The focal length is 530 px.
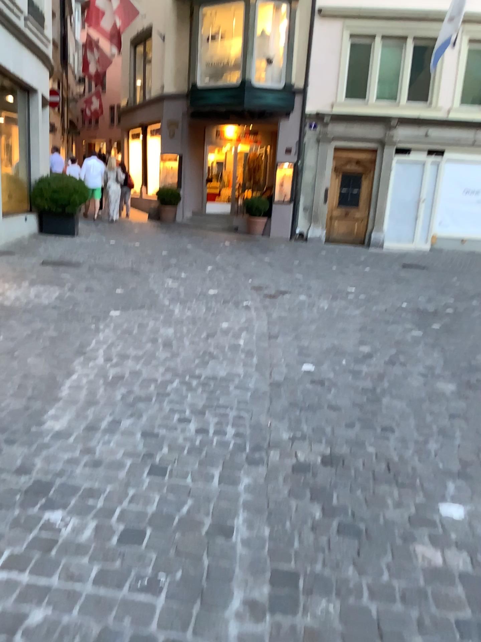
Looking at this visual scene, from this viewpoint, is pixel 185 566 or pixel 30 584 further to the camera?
pixel 185 566

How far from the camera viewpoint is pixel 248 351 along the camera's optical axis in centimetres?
398

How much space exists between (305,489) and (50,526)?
102 centimetres

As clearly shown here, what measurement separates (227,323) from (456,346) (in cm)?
190

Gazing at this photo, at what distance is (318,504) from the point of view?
2.13 meters

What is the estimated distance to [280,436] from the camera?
270cm

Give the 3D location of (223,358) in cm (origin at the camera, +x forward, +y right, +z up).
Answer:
(379, -12, -32)

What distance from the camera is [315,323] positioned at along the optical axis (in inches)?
189

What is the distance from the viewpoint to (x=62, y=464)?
89.8 inches

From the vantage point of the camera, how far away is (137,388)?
3141mm

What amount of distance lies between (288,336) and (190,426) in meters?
1.84

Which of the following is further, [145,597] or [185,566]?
[185,566]

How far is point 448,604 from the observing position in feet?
5.44

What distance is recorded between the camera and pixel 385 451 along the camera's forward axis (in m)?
2.60

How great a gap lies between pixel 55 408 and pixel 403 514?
1774 millimetres

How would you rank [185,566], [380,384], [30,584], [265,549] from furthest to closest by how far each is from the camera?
[380,384] > [265,549] > [185,566] > [30,584]

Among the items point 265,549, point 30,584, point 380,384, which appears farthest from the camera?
point 380,384

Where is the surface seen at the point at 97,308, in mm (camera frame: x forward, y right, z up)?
(4766, -1273, 49)

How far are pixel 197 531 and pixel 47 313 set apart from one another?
3.05 metres

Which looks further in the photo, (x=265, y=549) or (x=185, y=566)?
(x=265, y=549)

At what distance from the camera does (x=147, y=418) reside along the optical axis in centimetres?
277

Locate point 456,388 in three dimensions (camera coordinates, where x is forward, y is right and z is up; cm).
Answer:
(345, 141, -49)

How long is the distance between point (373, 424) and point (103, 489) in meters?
1.50
